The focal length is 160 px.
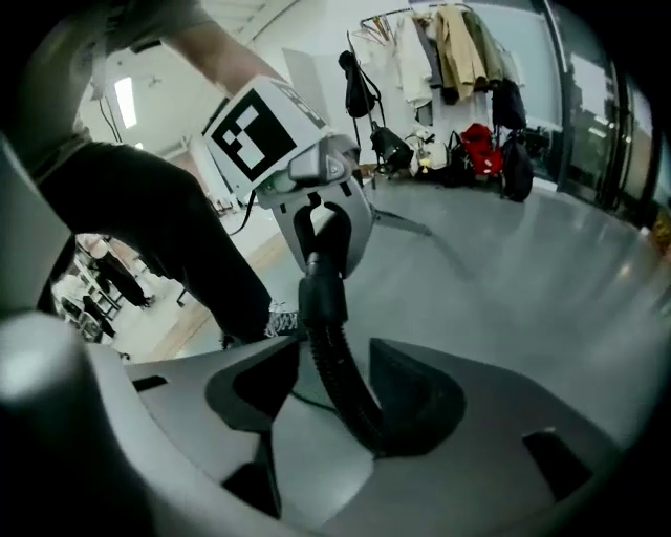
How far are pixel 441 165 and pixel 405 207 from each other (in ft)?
1.891

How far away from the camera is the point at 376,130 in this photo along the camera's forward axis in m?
1.082

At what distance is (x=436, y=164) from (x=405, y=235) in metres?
0.855

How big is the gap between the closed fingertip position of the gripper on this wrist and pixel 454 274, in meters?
0.574

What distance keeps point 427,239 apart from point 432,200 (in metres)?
0.484

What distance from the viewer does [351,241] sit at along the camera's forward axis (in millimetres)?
171

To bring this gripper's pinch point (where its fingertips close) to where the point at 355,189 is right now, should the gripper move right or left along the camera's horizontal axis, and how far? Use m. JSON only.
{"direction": "right", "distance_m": 0.030}

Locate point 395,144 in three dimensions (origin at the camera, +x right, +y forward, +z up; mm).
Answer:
(522, 1063, 958)

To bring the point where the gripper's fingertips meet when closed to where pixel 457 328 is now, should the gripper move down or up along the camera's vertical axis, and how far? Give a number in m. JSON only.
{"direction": "down", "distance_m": 0.129}

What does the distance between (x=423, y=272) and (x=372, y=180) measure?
1.190m

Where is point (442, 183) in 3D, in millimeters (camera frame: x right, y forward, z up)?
(968, 1129, 688)

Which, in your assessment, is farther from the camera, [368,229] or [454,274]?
[454,274]

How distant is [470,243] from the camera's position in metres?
0.556

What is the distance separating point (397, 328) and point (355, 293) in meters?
0.183

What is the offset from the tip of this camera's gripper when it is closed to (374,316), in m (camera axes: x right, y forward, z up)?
(0.138, 0.348, -0.109)

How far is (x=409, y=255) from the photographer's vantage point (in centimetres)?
60.3

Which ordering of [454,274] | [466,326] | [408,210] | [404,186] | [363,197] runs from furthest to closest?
[404,186] > [408,210] > [454,274] > [466,326] > [363,197]

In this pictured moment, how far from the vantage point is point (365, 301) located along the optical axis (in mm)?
502

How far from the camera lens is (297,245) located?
191 millimetres

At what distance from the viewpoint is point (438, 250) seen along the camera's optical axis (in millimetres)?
582

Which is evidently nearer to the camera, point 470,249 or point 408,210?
point 470,249

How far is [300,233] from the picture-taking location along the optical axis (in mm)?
184

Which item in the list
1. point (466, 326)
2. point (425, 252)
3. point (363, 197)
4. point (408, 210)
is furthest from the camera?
point (408, 210)

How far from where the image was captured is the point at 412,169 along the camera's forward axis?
1.136 meters

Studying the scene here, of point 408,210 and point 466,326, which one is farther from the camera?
point 408,210

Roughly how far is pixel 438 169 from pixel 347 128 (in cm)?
103.3

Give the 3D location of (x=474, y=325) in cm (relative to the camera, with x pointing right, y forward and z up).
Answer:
(39.6, 33.5, -17.6)
